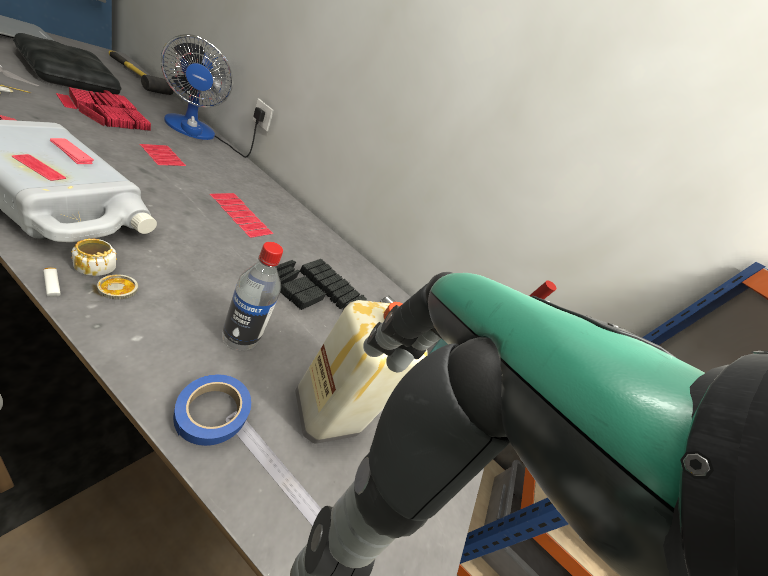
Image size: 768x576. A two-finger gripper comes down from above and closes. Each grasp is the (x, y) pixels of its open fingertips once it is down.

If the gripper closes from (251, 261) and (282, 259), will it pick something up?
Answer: Yes

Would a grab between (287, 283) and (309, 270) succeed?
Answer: No

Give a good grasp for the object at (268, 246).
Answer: [[251, 256], [283, 267]]

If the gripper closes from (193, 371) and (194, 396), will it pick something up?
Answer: No

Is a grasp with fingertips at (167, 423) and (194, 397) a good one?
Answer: No

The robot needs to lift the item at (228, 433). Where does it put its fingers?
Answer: [[168, 403], [197, 407]]

